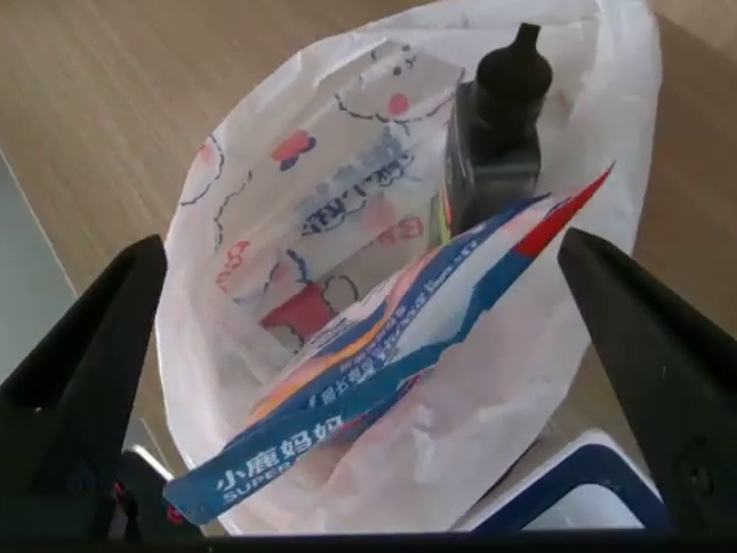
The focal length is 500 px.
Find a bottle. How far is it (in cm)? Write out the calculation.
Pixel: (498, 125)
Endpoints: (450, 123), (535, 135)
Size in the image = sqrt((535 - 450)^2 + (135 - 123)^2) = 86 px
Real size ≈ 3.9 cm
Distance = focal length * real size / size in the image = 500 * 3.9 / 86 = 22.7 cm
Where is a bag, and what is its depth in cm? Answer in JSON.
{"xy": [261, 200], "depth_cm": 31.6}
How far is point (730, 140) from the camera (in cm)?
33.9
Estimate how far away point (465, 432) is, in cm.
21.1
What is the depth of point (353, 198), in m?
0.337
